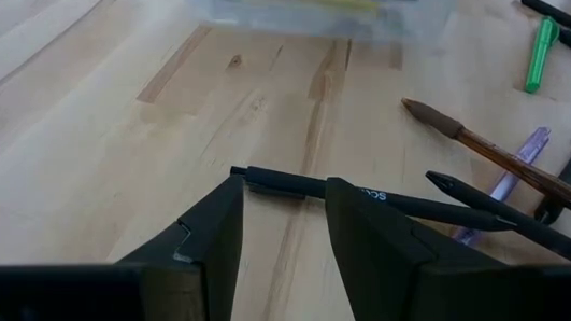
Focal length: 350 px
Operator: Would the brown brush at pixel (x=488, y=149) sit on the left once the photo is rotated through 180 degrees?
Robot: Yes.
Operator: After giving the photo a quarter turn to the right, is the gripper above or below the brown brush at pixel (x=488, y=149)?
Robot: Above.
